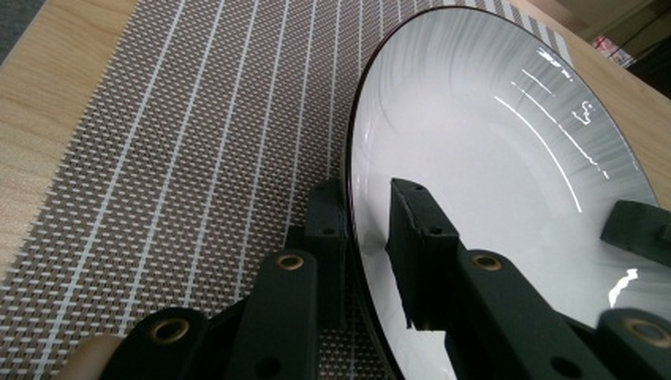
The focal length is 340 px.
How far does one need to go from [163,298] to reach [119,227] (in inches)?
0.88

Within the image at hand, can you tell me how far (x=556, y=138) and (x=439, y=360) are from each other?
0.15 m

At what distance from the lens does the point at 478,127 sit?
0.18m

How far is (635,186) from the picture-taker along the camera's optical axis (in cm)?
17.7

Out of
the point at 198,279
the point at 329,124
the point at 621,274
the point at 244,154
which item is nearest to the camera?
the point at 198,279

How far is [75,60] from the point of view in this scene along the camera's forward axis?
0.10 metres

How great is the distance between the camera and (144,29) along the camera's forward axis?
0.12 m

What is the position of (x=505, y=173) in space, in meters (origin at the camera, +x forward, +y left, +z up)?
(0.175, -0.087, 0.009)

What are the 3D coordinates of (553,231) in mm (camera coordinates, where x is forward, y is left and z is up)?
(173, -110, -21)

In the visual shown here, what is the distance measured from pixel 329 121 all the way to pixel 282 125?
2.1 cm

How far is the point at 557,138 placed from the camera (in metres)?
0.19

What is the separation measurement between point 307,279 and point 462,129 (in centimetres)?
13.6

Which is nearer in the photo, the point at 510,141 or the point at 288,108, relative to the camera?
the point at 288,108

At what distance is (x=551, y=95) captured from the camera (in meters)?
0.19

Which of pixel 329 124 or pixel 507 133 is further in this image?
pixel 507 133

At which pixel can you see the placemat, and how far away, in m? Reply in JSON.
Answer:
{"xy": [181, 159], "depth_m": 0.105}

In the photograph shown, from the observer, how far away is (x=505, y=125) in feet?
0.61

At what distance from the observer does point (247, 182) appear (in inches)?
4.41
